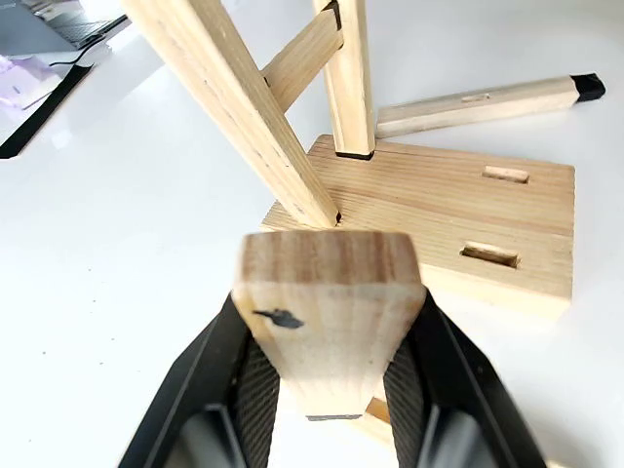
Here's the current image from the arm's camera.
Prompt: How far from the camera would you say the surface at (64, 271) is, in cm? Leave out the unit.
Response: 30.0

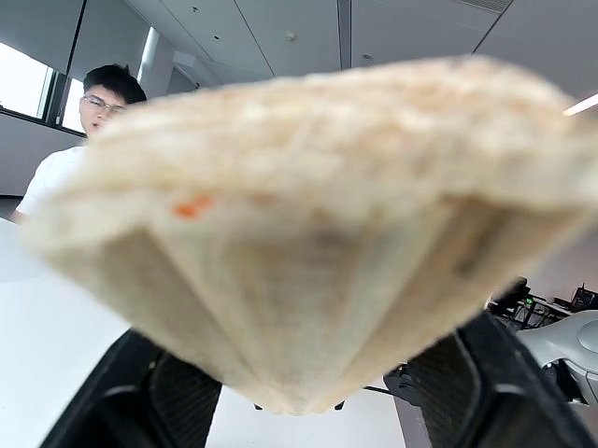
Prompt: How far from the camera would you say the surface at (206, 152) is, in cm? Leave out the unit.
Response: 4.5

